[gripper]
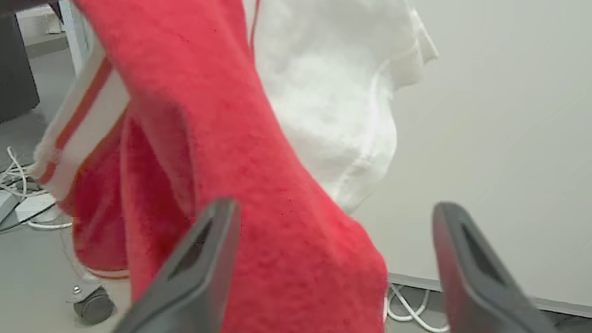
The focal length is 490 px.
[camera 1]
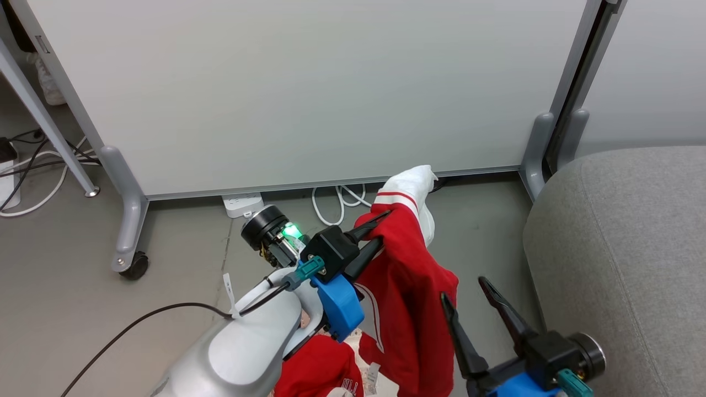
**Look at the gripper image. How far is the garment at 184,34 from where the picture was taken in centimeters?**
Estimated at 11.5 cm.

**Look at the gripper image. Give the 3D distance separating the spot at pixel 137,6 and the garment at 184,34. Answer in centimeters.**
I get 1.1 cm.

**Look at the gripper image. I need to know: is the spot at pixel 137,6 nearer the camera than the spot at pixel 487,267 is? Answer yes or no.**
No

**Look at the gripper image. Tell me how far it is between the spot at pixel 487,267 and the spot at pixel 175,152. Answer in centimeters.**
About 7.1 cm.

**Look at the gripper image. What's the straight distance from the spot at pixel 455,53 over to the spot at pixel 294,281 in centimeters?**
~58.0 cm

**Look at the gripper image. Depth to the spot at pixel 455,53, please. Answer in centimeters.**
Approximately 62.4 cm.

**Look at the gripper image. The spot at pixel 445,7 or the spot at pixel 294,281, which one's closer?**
The spot at pixel 294,281.

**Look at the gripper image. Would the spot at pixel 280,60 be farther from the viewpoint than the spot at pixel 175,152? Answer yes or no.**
Yes

